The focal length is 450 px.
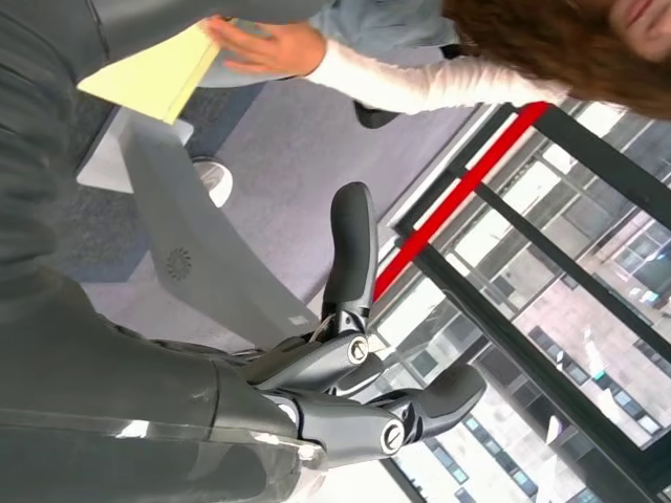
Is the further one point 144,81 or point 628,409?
point 628,409

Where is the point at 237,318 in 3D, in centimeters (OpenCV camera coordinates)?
(-25.4, 17.4, 117.9)

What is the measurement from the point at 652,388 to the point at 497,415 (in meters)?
1.06

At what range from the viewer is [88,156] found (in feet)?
4.70

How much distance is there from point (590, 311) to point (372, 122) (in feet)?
9.08

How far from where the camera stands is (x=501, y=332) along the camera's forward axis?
335.9 centimetres

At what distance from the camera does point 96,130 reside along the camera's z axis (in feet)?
4.64

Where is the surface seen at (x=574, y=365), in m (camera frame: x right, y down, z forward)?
(1.696, 0.810, 3.142)

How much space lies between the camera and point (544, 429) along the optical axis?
325.0 cm

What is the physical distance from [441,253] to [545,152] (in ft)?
3.57

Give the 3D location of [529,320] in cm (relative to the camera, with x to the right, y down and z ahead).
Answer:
(144.4, 51.1, 330.1)

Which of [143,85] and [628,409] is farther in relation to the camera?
[628,409]

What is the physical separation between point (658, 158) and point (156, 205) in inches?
124.00

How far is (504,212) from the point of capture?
3440mm

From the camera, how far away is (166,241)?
51.48 inches

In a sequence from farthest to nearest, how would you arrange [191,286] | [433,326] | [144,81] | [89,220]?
[433,326] > [89,220] > [191,286] > [144,81]

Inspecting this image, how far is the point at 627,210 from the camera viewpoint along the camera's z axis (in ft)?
9.95

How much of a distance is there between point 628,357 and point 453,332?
1220 mm

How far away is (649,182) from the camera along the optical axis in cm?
294.2

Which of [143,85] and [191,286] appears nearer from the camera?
[143,85]

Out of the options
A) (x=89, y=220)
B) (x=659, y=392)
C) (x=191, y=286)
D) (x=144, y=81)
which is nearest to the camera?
(x=144, y=81)

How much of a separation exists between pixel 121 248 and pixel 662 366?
3.29 meters

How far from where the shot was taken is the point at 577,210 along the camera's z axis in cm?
319.2
